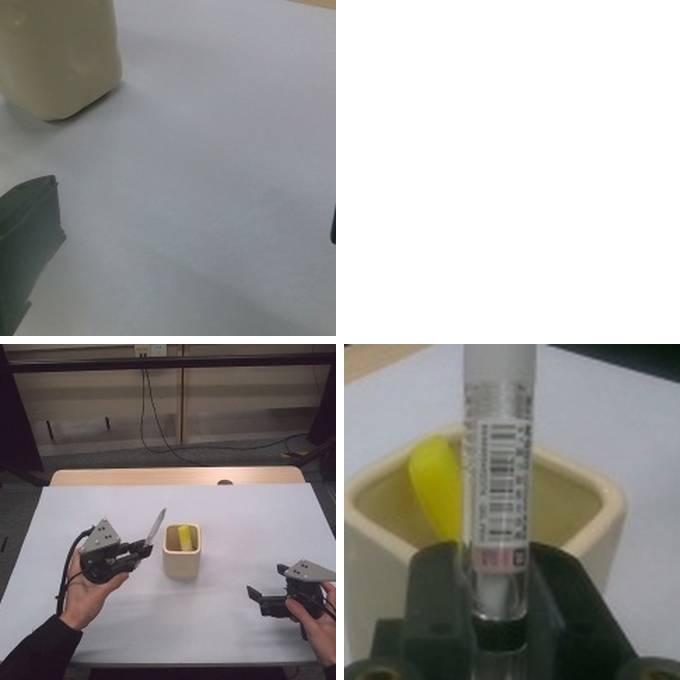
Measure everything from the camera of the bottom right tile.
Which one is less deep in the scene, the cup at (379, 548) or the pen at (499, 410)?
The pen

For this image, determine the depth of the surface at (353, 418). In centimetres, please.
44.6 cm

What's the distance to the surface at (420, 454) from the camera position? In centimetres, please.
19.6 cm

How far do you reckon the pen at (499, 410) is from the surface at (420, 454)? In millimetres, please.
117 mm

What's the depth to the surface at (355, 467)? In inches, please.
15.4 in

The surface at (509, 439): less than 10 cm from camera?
Yes

